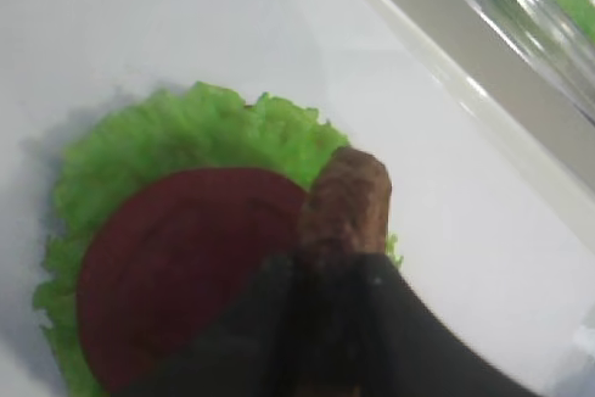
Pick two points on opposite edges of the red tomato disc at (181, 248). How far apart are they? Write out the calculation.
Real span ≈ 7.4 cm
Endpoints: (80, 341), (267, 172)
Span in pixels = √((267 − 80)² + (341 − 172)²) = 252 px
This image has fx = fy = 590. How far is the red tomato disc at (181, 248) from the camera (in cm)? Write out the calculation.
Depth = focal length × real span ÷ span in pixels = 590 × 7.4 ÷ 252 = 17.3 cm
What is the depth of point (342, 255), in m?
0.115
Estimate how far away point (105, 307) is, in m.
0.173
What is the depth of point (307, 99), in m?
0.229
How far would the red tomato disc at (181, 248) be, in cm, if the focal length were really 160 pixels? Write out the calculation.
Depth = focal length × real span ÷ span in pixels = 160 × 7.4 ÷ 252 = 4.7 cm
